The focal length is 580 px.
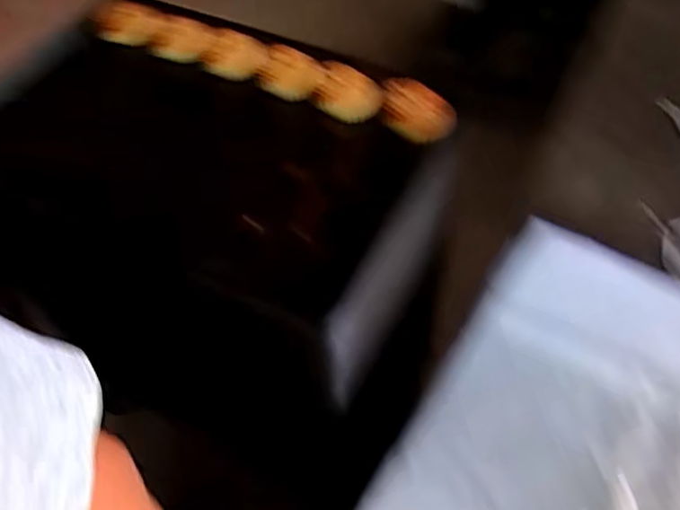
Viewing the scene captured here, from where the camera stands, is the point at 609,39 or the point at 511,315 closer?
the point at 511,315

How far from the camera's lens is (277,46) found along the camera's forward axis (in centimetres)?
82.4

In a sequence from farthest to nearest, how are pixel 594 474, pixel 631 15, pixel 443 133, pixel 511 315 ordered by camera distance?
1. pixel 631 15
2. pixel 443 133
3. pixel 511 315
4. pixel 594 474

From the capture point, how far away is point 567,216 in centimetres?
78.2

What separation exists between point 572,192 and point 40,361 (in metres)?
0.684

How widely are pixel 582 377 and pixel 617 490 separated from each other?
11.2cm

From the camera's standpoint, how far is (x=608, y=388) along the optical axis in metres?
0.615

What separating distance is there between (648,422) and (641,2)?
0.885m

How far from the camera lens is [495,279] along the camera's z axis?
0.685 metres

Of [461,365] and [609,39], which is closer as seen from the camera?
[461,365]

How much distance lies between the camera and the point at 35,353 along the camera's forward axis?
27.2 centimetres

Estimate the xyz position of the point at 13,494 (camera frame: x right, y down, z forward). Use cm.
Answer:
(-13.0, 9.5, 23.1)

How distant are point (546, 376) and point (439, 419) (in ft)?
0.403

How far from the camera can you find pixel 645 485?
568 millimetres

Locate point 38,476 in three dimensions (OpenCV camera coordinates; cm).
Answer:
(-12.6, 9.2, 24.3)

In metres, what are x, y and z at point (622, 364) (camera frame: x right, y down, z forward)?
(0.303, 0.118, 0.628)

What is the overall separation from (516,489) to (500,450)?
39 mm

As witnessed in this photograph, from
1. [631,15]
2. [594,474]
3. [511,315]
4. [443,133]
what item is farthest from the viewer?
[631,15]

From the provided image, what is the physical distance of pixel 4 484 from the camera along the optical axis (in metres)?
0.227

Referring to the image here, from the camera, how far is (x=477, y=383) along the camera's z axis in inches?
24.34

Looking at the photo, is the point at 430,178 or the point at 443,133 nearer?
the point at 430,178

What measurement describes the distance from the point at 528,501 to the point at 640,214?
1.358ft

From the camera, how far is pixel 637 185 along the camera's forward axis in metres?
0.765
